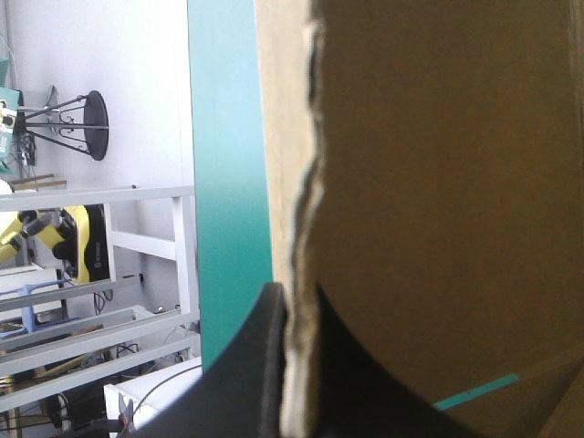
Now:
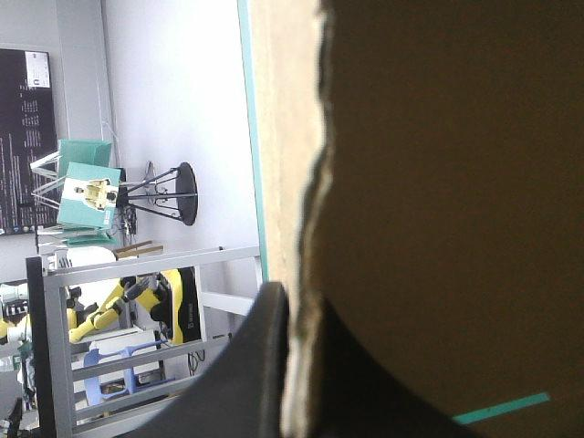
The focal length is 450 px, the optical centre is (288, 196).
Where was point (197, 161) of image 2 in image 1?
[110, 91]
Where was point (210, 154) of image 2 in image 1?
[125, 85]
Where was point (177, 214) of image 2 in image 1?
[84, 147]
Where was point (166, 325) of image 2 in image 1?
[70, 263]
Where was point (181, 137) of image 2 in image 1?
[91, 62]
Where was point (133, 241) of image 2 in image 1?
[32, 173]
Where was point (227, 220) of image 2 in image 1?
[142, 157]
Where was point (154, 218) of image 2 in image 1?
[57, 149]
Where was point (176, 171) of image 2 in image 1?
[84, 99]
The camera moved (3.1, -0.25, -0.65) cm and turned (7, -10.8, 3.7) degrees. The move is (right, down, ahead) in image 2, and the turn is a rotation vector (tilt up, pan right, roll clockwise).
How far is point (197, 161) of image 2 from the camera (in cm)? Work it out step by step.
Match in image 1: (110, 91)
Lens distortion: small
Corrected for the turn = (110, 91) rotated by (-7, 10.8, -3.7) degrees = (201, 160)
Shift in x = 201 − 197 = 4 px, too small to triangulate
Depth by eye ≈ 303.6 cm
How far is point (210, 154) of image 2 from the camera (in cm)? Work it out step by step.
Match in image 1: (125, 85)
Lens distortion: small
Corrected for the turn = (125, 85) rotated by (-7, 10.8, -3.7) degrees = (214, 153)
Shift in x = 214 − 210 = 4 px, too small to triangulate
Depth by eye ≈ 287.1 cm
